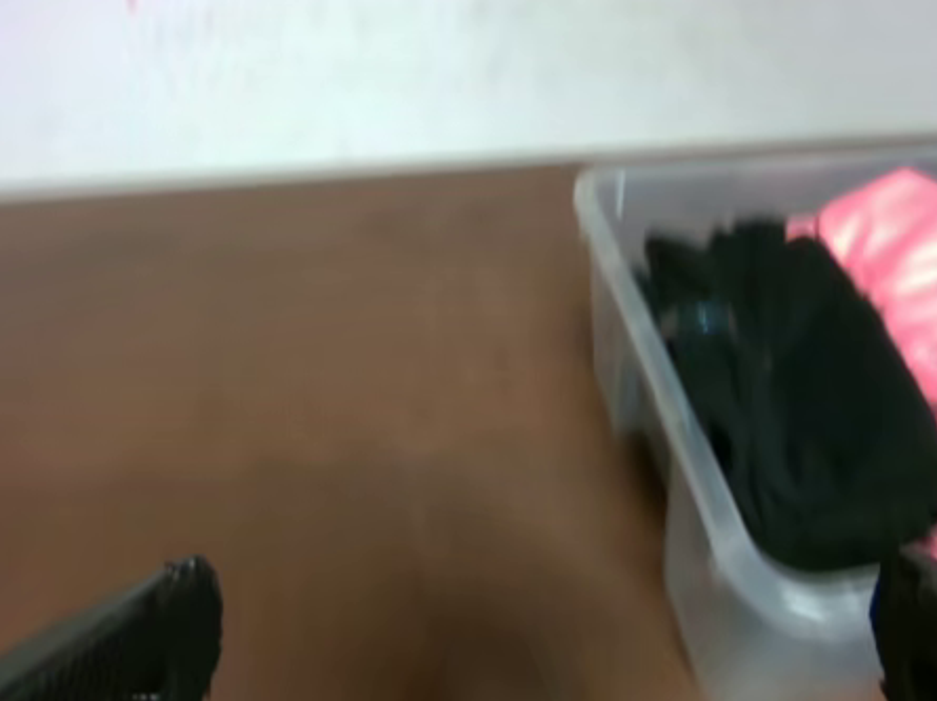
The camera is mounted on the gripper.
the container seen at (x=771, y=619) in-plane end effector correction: Right: 2.9in, down: 3.7in.
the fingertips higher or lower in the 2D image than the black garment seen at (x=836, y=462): Lower.
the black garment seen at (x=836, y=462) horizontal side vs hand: Right.
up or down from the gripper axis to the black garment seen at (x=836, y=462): Down.
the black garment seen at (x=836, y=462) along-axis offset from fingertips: 6.0in.
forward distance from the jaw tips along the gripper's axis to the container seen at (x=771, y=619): 3.1in.
